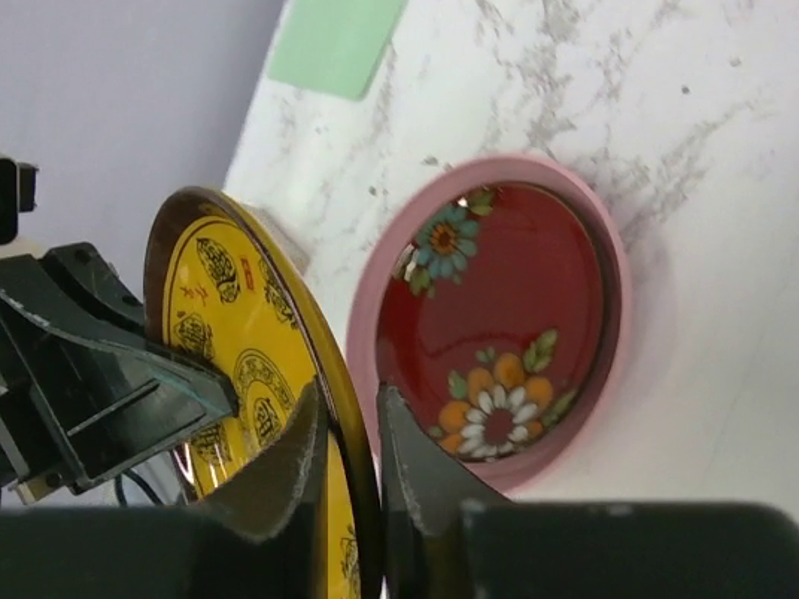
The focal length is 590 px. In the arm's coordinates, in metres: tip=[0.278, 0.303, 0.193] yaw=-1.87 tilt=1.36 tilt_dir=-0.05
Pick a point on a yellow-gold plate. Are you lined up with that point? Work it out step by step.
Yellow-gold plate: at (228, 300)
Going straight down, the gripper lands at: (661, 459)
Error right in the picture: about -0.050 m
Error up in the picture: about 0.040 m
Picture right, in the arm's axes = (cos(yaw), sin(yaw)) = (cos(-1.87), sin(-1.87)) = (-0.295, -0.956)
Picture up, in the arm's axes = (-sin(yaw), cos(yaw)) = (0.956, -0.295)
Move = error right * picture right + error up * picture up = -0.050 * (-0.295, -0.956) + 0.040 * (0.956, -0.295) = (0.053, 0.036) m
Goal = tip + move = (0.278, 0.303) + (0.053, 0.036) = (0.331, 0.339) m
Length of the move = sqrt(0.053^2 + 0.036^2) = 0.064 m
Lined up (within 0.02 m)? 0.064 >= 0.02, so no
